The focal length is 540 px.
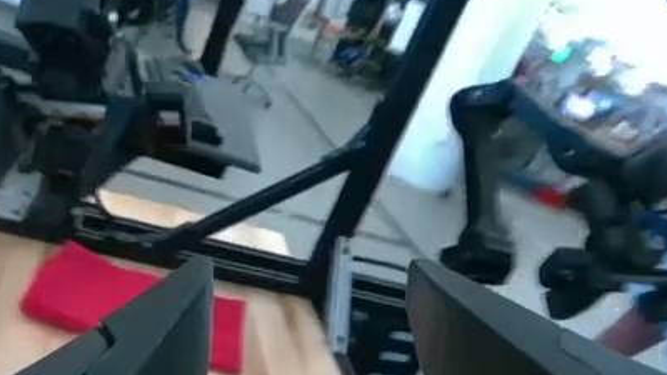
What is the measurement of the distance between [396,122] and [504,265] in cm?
31.7

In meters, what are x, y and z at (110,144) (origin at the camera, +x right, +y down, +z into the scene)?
(-0.157, -0.031, 0.363)

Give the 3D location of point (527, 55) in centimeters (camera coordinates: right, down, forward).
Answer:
(132.0, -91.0, 391.4)

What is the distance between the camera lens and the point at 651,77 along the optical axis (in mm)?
3916

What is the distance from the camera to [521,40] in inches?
150.53

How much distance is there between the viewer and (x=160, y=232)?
0.695 m

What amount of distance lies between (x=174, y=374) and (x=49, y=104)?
0.381m

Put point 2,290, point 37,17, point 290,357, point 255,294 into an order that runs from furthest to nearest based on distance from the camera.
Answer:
point 255,294, point 290,357, point 2,290, point 37,17

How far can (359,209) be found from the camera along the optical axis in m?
0.724

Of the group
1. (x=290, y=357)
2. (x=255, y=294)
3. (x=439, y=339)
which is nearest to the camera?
(x=439, y=339)

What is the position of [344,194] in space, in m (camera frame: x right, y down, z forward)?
(0.012, 0.009, 0.716)

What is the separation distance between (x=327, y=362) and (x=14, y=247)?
397mm

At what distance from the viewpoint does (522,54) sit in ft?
12.741

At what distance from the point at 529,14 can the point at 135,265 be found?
12.091 ft

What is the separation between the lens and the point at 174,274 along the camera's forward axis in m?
0.094

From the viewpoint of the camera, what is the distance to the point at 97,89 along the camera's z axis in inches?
15.20

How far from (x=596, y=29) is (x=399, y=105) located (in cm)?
374.6

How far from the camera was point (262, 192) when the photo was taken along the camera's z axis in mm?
707

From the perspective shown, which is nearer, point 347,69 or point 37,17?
point 37,17

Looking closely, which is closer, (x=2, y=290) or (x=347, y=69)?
(x=2, y=290)

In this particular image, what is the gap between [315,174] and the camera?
0.704m

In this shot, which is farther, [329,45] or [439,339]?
[329,45]

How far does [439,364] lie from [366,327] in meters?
0.734
